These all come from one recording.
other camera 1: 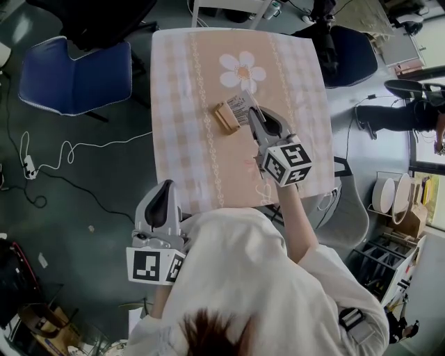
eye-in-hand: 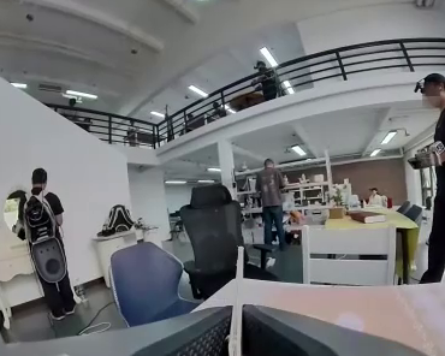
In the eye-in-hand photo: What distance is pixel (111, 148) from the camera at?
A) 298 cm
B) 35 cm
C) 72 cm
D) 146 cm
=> A)
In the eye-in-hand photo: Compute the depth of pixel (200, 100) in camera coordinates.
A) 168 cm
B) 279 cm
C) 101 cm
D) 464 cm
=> D)
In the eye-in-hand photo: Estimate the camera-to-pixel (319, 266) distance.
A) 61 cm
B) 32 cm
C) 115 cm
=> A)
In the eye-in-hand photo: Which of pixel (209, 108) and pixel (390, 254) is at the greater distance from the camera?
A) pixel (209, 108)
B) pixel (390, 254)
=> A)
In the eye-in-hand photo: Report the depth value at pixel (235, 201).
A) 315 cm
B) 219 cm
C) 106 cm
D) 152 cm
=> D)
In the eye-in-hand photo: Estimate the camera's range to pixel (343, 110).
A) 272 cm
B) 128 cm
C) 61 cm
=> A)
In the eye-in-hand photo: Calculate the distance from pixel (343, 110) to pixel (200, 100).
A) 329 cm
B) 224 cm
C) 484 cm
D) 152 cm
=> A)
